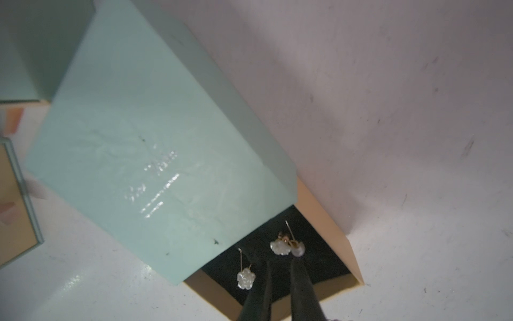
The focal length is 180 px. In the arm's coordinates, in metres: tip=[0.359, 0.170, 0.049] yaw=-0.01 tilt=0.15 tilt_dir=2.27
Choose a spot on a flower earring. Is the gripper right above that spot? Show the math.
Flower earring: at (246, 276)
Where the gripper would land: (273, 242)
Offset right in the image ≈ -0.017 m
Offset up in the image ≈ -0.025 m
Image right, in the arm's axes = (cos(yaw), sin(yaw)) = (cos(-0.01), sin(-0.01)) = (1.000, -0.010)
Image up, in the arm's axes = (-sin(yaw), cos(yaw)) = (0.010, 1.000)
Move = offset right · image right + offset up · image up = -0.017 · (1.000, -0.010) + (-0.025) · (0.010, 1.000) = (-0.017, -0.025) m
Target = tip + move = (0.359, 0.170) + (-0.017, -0.025) = (0.342, 0.145) m
Distance to move = √((-0.017)² + (-0.025)²) = 0.030 m
Lined up (within 0.02 m)? 0.030 ≥ 0.02, so no
